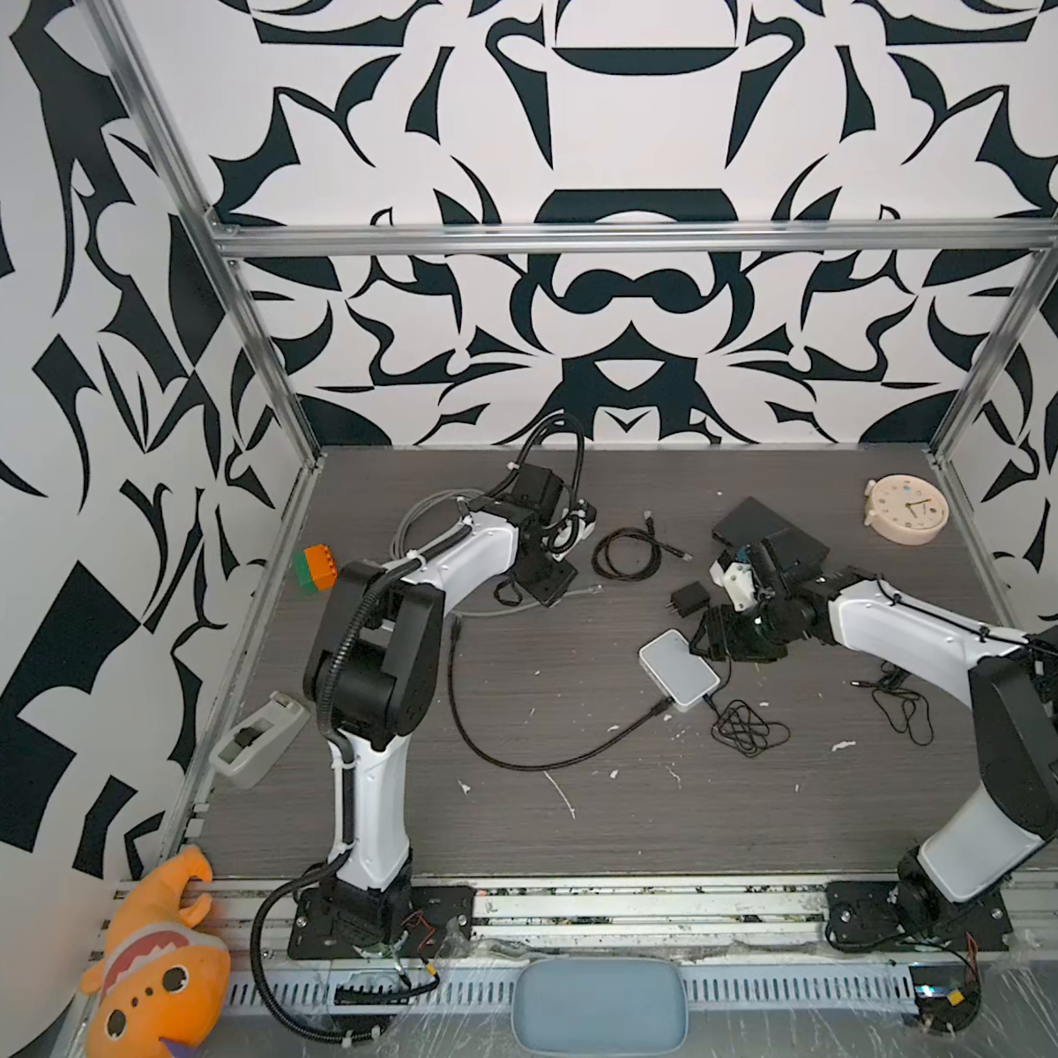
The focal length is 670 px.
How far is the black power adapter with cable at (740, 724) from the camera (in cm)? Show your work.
Edge pixels: (702, 703), (777, 746)
Actual size ≈ 11.1 cm
Size in pixels = √((777 − 702)² + (746 − 703)²) = 86 px
Distance = focal length × actual size / size in pixels = 670 × 11.1 / 86 = 86.5 cm
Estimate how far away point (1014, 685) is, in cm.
47.8
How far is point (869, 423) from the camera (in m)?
1.266
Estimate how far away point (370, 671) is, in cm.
53.7
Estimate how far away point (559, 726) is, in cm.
90.8
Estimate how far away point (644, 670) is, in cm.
95.2
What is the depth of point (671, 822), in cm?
83.3
